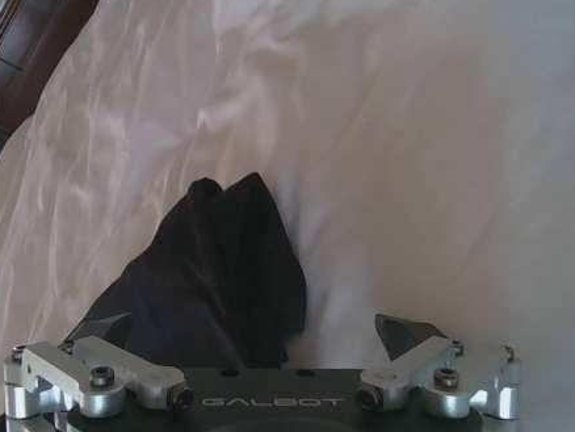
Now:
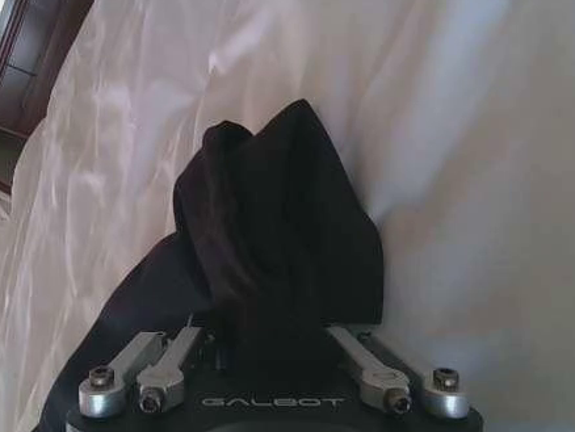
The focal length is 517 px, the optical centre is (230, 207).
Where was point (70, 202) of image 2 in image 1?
[58, 210]
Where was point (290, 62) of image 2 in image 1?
[260, 139]
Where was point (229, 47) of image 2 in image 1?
[216, 112]
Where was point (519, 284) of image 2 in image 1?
[370, 321]
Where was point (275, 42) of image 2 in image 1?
[251, 120]
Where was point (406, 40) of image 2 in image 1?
[336, 149]
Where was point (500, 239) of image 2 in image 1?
[365, 293]
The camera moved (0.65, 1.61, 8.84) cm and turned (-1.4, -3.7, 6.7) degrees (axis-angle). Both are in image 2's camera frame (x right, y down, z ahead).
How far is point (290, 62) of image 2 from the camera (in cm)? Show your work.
Same point in image 1: (260, 139)
Lens distortion: small
With the camera's turn undone = (260, 139) rotated by (1.4, 3.7, -6.7) degrees = (285, 121)
Disparity in y = 121 - 62 = 59 px
Pixels from centre = 121 - 207 = -86 px
Depth = (focal length * move down - pixels from centre * move ahead) / disparity = (517 * 1.61 - (-86) * 8.84) / 59 = (832.37 - (-760.24)) / 59 = 1592.61 / 59 = 27.0 cm
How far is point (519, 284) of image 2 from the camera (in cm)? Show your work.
Same point in image 1: (370, 321)
Lens distortion: small
With the camera's turn undone = (370, 321) rotated by (1.4, 3.7, -6.7) degrees = (418, 291)
Disparity in x = 418 - 519 = -101 px
Pixels from centre = 418 - 230 = 188 px
Depth = (focal length * move right - pixels from centre * move ahead) / disparity = (517 * 0.65 - 188 * 8.84) / (-101) = (336.05 - 1661.92) / (-101) = -1325.87 / (-101) = 13.1 cm
